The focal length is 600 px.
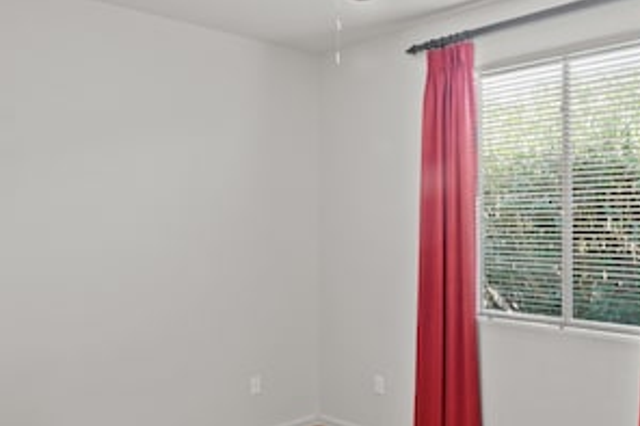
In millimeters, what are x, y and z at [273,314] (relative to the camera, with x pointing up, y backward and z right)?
(-692, -4227, -289)

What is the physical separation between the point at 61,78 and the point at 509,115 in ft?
7.89

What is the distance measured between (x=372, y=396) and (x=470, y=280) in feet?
3.92

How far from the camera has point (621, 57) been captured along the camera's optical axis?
2.76 m

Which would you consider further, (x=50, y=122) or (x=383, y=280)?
(x=383, y=280)

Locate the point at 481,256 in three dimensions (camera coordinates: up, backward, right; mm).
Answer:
(-249, -3403, 944)

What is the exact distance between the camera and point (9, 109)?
126 inches

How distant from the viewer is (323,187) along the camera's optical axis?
4.45m

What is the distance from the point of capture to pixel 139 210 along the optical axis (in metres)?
3.64

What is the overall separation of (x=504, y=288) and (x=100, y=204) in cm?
228

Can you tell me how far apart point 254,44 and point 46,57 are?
4.29 ft

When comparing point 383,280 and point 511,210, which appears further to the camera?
point 383,280

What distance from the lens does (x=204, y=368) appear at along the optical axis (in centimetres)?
389

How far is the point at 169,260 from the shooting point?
376cm

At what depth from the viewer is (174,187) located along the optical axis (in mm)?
3781

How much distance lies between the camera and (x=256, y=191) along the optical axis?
164 inches

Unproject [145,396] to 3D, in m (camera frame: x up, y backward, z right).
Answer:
(-1.05, -3.65, -0.97)

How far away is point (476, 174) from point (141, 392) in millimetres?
2287

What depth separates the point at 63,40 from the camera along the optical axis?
3367mm

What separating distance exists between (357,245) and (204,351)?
1.19 metres

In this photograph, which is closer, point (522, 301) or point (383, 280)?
point (522, 301)
